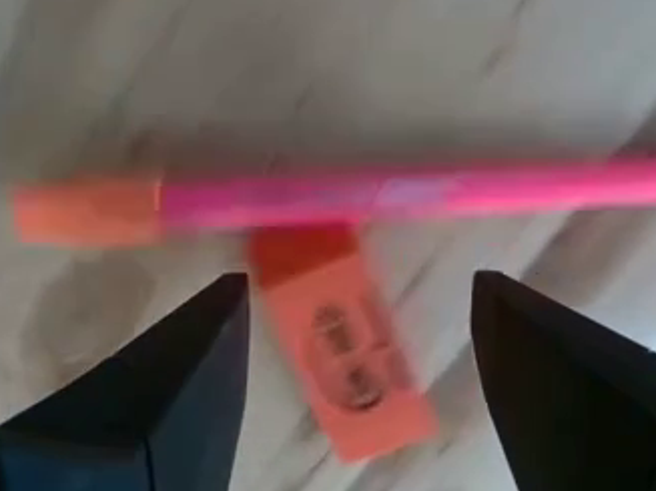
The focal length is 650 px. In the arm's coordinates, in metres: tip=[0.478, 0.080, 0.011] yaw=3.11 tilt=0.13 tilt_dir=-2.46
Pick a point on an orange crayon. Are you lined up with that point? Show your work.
Orange crayon: pixel (338, 339)
Where the gripper would land: (359, 275)
Gap right in the picture ≈ -0.004 m
Gap up in the picture ≈ -0.012 m
Picture right, in the arm's axes = (cos(yaw), sin(yaw)) = (cos(3.11), sin(3.11)) = (-1.000, 0.032)
Picture up, in the arm's axes = (-sin(yaw), cos(yaw)) = (-0.032, -1.000)
Move = gap right × picture right + gap up × picture up = -0.004 × (-1.000, 0.032) + (-0.012) × (-0.032, -1.000) = (0.004, 0.012) m
Goal = tip + move = (0.478, 0.080) + (0.004, 0.012) = (0.482, 0.092) m
Distance to move = √(0.004² + 0.012²) = 0.013 m
Lined up (within 0.02 m)? 0.013 < 0.02, so yes
